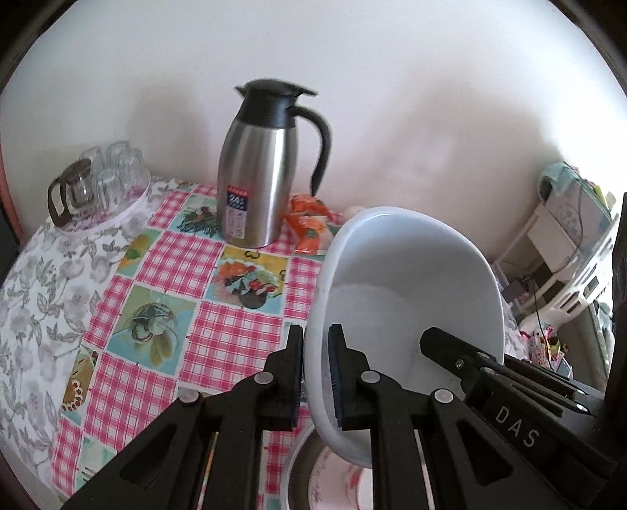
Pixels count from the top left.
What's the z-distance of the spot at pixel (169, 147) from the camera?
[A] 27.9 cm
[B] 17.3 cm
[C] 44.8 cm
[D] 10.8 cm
[C] 44.8 cm
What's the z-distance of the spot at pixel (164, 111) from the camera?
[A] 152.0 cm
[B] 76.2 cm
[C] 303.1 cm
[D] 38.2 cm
[D] 38.2 cm
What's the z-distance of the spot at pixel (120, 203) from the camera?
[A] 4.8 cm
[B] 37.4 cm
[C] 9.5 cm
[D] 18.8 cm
[B] 37.4 cm
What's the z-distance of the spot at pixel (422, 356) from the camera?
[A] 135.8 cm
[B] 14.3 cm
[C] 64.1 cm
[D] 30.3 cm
[B] 14.3 cm
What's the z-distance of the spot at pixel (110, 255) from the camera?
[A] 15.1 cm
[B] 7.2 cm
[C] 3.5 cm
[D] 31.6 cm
[D] 31.6 cm
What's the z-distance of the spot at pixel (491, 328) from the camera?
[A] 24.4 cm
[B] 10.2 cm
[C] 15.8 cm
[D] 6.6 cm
[B] 10.2 cm
